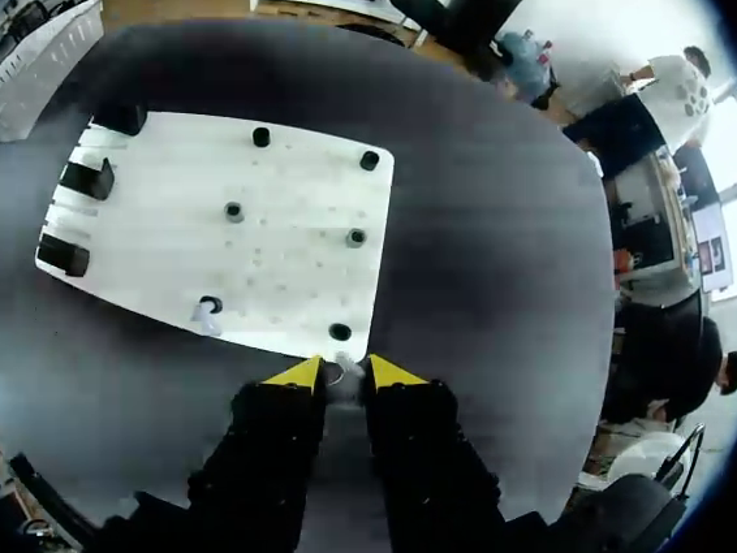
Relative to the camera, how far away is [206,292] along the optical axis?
14.9 cm

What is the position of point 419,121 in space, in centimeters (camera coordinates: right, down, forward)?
(4.9, -14.1, 22.1)

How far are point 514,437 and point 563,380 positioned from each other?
86 millimetres

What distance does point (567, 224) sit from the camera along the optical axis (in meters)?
0.262

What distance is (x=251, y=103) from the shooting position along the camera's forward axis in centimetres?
18.1

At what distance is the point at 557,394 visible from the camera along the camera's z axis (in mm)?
225

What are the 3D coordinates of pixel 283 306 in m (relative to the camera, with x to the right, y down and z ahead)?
(-0.052, 0.019, 0.162)

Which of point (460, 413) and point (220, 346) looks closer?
point (220, 346)

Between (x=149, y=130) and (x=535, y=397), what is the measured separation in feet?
1.380

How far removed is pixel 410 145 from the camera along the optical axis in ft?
0.699

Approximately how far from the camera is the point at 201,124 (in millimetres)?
160

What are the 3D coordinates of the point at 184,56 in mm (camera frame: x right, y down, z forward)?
(-191, -228, 167)

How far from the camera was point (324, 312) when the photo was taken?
168 mm

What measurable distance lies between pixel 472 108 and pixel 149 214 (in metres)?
0.320

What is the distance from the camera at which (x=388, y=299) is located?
0.614ft

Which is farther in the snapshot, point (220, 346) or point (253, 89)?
point (253, 89)

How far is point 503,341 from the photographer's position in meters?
0.211

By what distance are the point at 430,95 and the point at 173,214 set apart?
0.843ft

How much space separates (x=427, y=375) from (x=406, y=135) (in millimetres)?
194

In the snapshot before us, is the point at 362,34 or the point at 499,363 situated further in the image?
the point at 362,34

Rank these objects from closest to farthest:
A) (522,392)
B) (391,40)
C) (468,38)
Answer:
(522,392)
(391,40)
(468,38)

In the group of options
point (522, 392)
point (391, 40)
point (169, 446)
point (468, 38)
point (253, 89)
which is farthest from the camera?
point (468, 38)

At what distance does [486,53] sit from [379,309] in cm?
199.3
